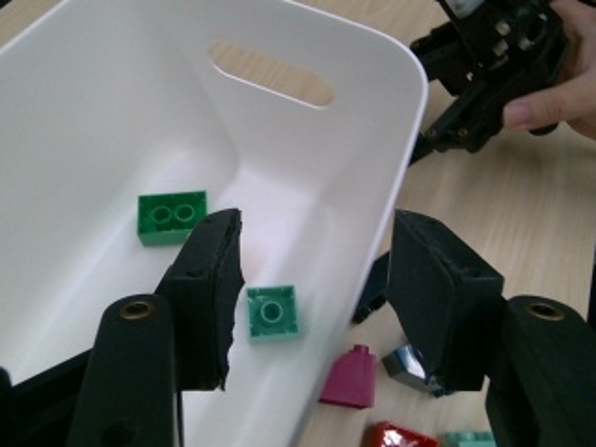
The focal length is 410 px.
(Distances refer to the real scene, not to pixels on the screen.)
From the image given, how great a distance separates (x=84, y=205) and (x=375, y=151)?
0.193m

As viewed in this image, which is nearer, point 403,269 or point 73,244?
point 403,269

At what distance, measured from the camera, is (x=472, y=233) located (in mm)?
318

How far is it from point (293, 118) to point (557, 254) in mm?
228

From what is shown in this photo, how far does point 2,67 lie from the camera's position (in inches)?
7.03

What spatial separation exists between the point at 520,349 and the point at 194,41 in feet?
0.805

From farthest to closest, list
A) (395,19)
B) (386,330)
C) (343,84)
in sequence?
(395,19) > (386,330) > (343,84)

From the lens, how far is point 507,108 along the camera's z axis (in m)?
0.254

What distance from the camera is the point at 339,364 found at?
0.235 m

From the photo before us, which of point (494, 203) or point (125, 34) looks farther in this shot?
point (494, 203)

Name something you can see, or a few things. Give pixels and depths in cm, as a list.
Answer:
- green brick (172, 216): 28.0 cm
- small teal-green brick (274, 311): 25.5 cm

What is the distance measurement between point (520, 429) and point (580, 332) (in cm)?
1.8

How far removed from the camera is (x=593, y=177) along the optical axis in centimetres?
35.2

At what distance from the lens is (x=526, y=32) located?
9.37 inches

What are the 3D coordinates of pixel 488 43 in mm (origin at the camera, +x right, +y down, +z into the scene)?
(117, -110, 250)

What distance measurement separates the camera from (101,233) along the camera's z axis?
0.283 metres

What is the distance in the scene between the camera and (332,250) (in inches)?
11.55

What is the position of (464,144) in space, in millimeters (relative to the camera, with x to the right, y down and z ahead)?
(109, -52, 268)
